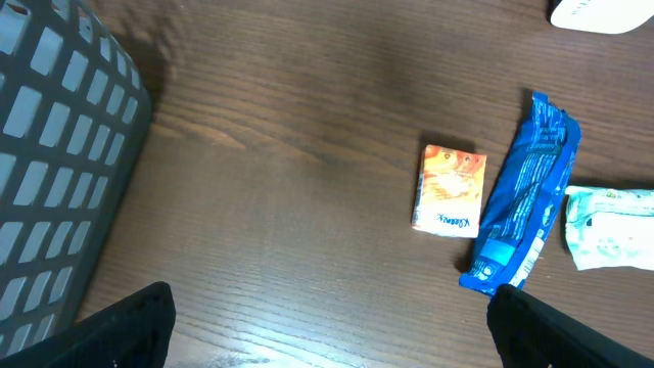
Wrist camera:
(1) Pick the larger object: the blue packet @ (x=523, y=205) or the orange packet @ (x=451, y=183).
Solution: blue packet
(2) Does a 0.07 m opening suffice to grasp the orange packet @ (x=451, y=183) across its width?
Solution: yes
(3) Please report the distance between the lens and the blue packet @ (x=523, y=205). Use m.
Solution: 0.284
